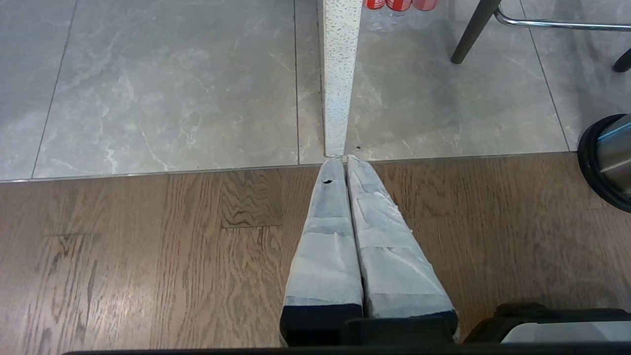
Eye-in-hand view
Tell me the distance from the camera to the spot at pixel (107,120). No need to be exact.

763 millimetres

Estimate the distance that separates the spot at pixel (157,301) and the spot at pixel (569,279). No need to be exact.

813 millimetres

Find which of the spot at pixel (202,66) and the spot at pixel (157,301) lies farther from the camera.

the spot at pixel (202,66)

The spot at pixel (506,110) or the spot at pixel (569,279): which one is farther away from the camera?

the spot at pixel (506,110)

